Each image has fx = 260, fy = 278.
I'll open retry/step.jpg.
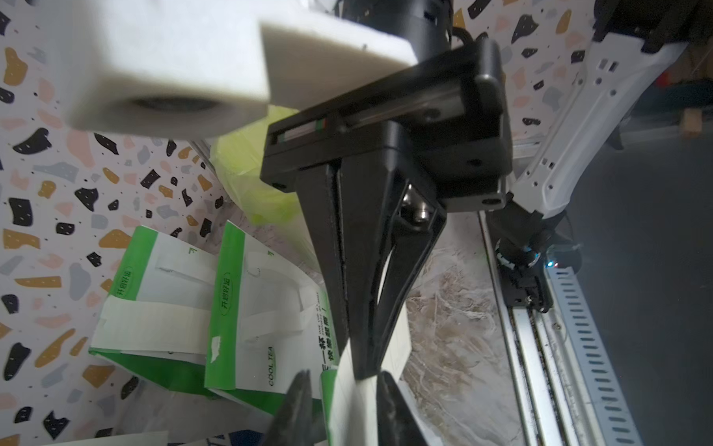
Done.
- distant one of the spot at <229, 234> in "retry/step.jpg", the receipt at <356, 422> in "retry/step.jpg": The spot at <229, 234> in "retry/step.jpg"
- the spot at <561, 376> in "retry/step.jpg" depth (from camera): 40.0cm
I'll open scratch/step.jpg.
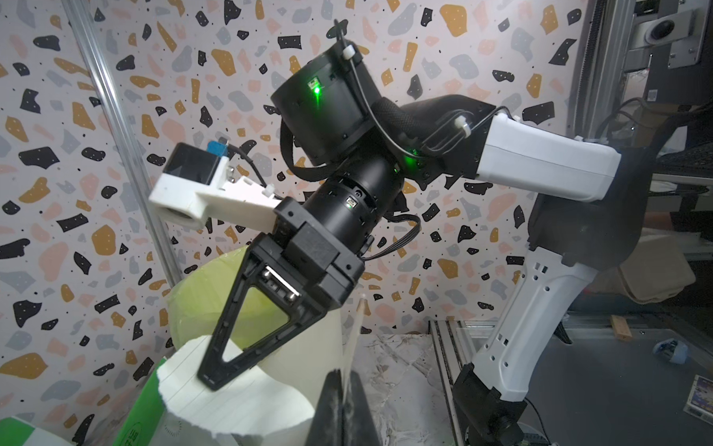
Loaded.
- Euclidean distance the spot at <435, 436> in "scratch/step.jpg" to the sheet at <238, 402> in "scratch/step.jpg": 45.5cm
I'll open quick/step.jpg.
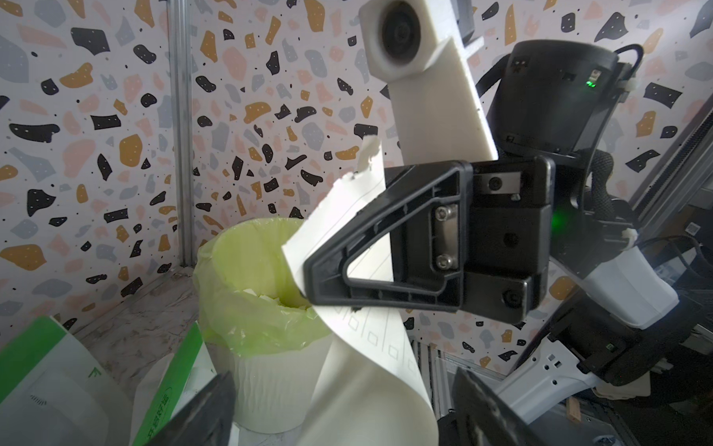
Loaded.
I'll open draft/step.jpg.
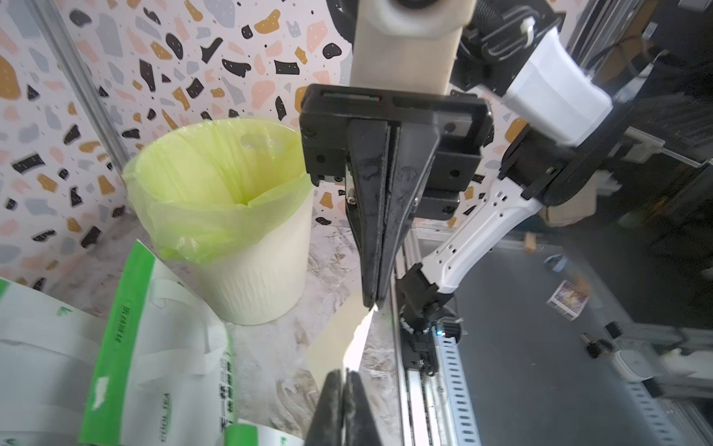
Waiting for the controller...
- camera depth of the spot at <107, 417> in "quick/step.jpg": 30.4cm
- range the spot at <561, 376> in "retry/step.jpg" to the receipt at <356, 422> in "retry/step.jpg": 45.4cm
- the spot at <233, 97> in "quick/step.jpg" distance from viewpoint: 63.6cm
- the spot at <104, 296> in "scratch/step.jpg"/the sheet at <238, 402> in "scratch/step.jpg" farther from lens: The spot at <104, 296> in "scratch/step.jpg"
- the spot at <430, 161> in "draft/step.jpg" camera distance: 13.1cm
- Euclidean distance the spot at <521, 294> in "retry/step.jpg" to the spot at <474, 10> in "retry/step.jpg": 49.3cm
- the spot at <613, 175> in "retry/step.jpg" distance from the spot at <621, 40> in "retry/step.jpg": 41.2cm
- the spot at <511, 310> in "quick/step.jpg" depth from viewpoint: 11.7cm
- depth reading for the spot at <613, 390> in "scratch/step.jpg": 51.3cm
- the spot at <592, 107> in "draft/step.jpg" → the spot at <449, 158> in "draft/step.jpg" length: 26.4cm
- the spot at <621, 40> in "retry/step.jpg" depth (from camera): 28.2cm
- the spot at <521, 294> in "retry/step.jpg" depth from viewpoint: 47.2cm
